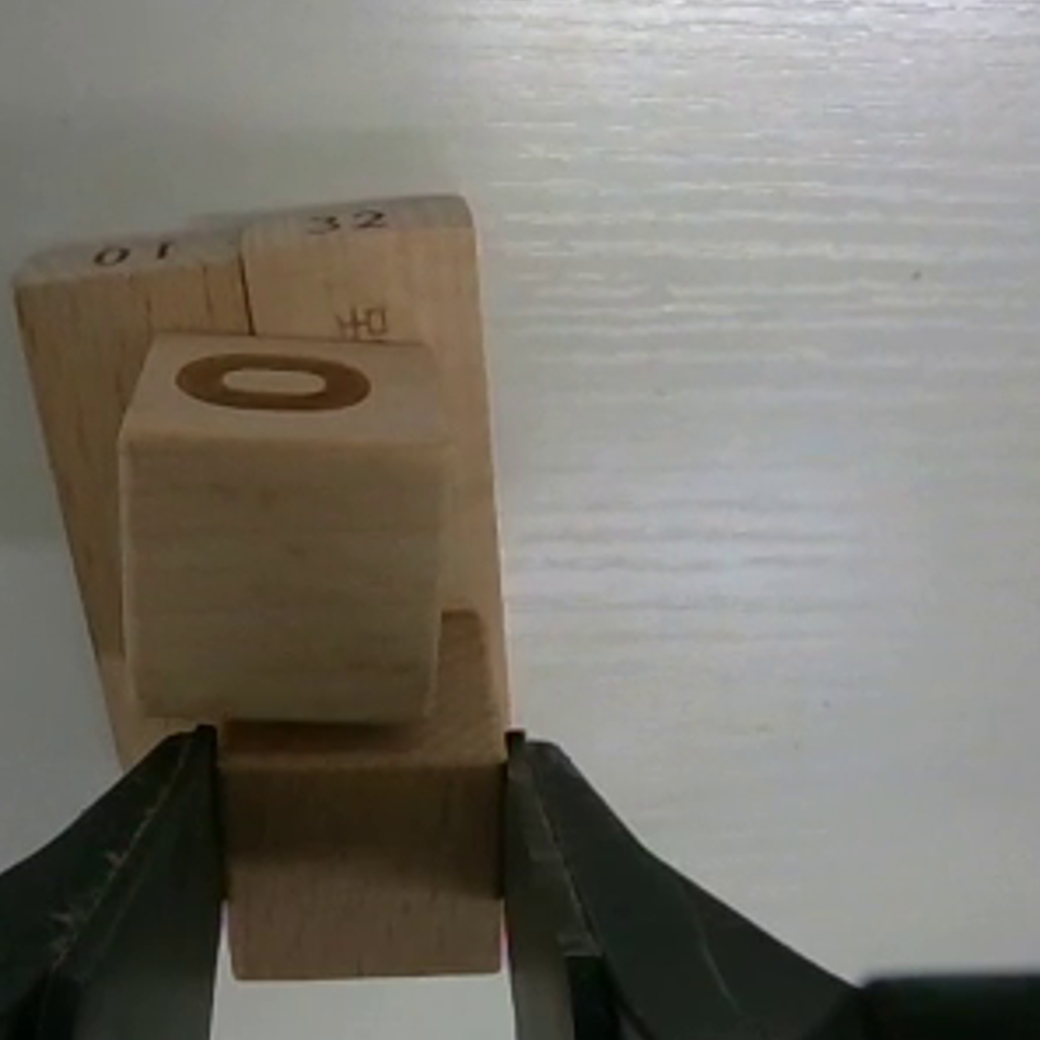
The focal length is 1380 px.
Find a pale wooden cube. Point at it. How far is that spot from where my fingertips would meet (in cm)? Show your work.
Where the fingertips would meet: pixel (360, 768), depth: about 14.9 cm
Pale wooden cube: pixel (281, 456), depth: about 11.9 cm
Forward = object depth - fingertip depth = 11.9 - 14.9 = -3.0 cm
Right of the fingertips: about -0.5 cm
Down from the fingertips: about -3.1 cm
Straight-line distance = sqrt(forward^2 + right^2 + down^2) = sqrt((-3.0)^2 + (-0.5)^2 + (-3.1)^2) = 4.3 cm
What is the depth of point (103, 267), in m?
0.146
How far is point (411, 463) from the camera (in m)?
0.120
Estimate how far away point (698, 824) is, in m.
0.198
